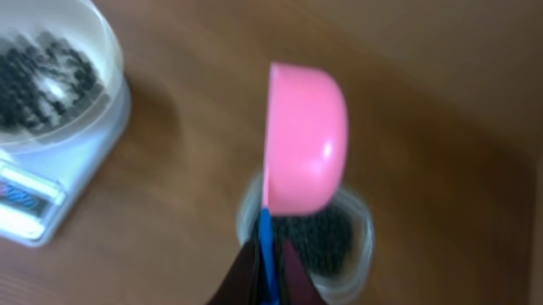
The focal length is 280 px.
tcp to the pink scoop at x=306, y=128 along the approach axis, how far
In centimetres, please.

3.3 cm more.

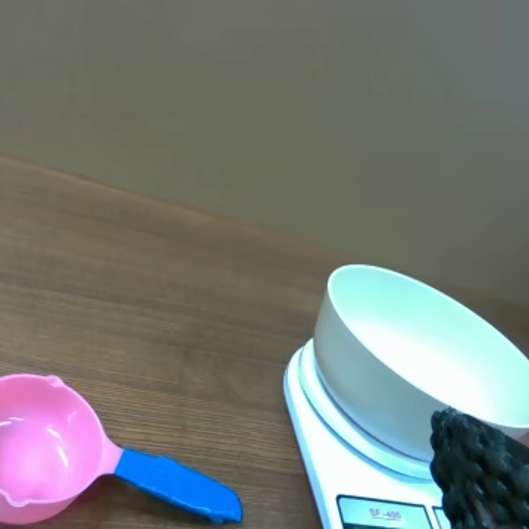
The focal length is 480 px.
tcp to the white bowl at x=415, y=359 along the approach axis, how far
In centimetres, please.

26.1 cm more.

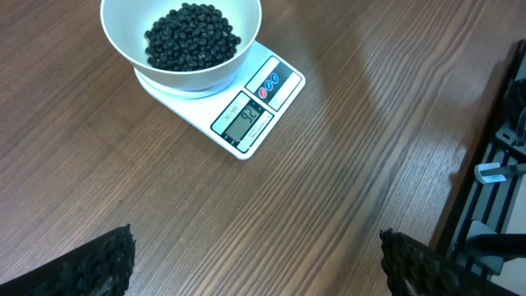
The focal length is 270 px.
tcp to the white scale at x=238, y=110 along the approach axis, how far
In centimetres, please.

25.7 cm more.

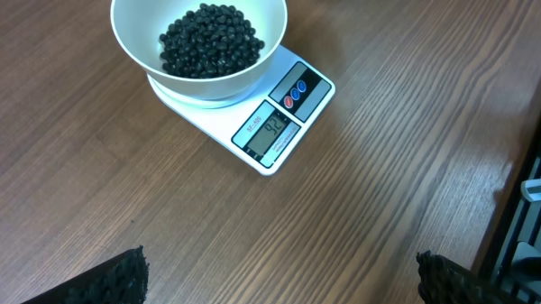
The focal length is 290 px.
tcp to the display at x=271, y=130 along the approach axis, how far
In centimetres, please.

25.2 cm more.

